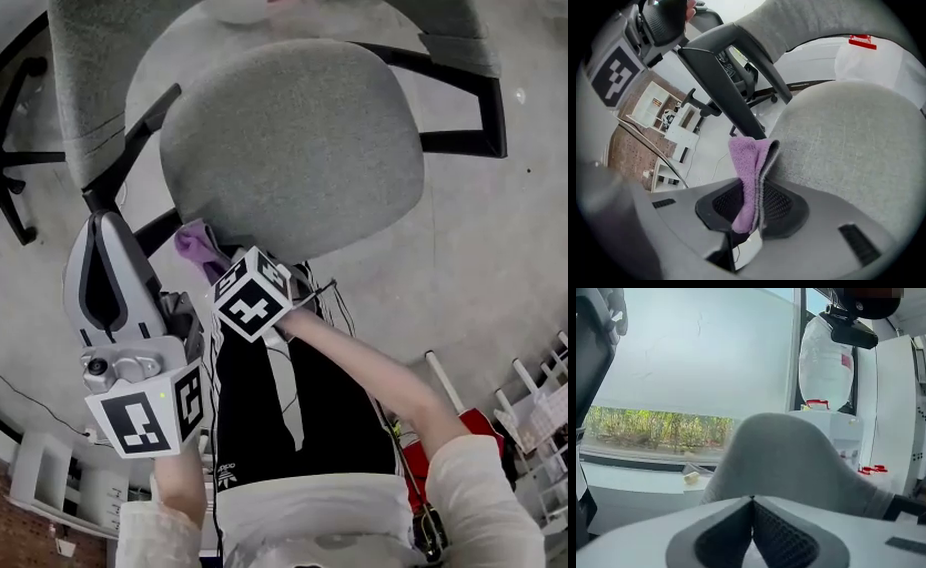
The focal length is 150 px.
Input: Estimate depth: the point at <658, 310>. Answer in inches. Digits only.
Output: 31.4
Input: how far away is the point at <773, 460> from the camera in this shot
Answer in inches. Digits only.
Output: 12.7
Input: Estimate the distance between the camera and the point at <802, 483>. Answer in inches. Digits only.
Output: 13.5
Input: How far away from the viewer does the point at <707, 428> sit in inches? Digits only.
Output: 41.6
